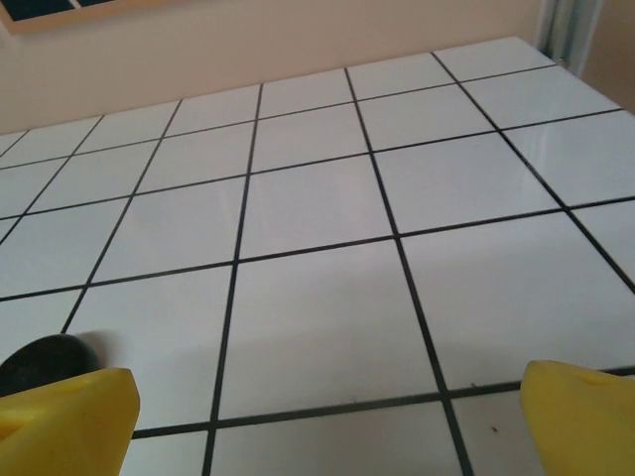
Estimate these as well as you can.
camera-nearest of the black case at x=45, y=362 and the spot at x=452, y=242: black case at x=45, y=362
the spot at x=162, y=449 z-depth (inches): 6.5
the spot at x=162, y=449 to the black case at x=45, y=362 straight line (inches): 2.9
